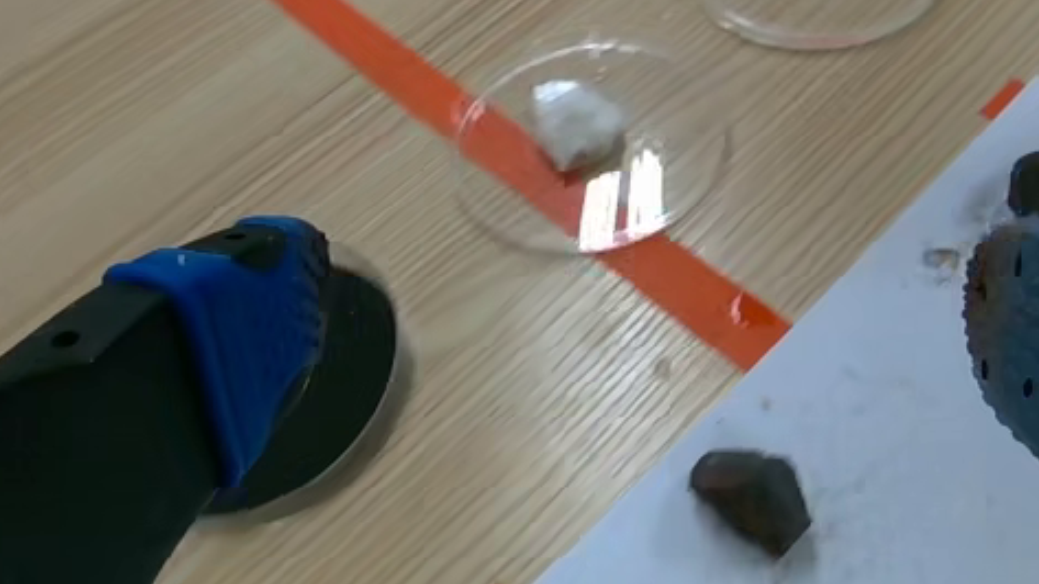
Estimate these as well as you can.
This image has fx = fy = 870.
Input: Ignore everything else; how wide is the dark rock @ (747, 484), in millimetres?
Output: 27 mm
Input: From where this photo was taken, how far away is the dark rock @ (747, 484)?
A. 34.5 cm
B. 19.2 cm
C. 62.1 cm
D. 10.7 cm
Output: B. 19.2 cm
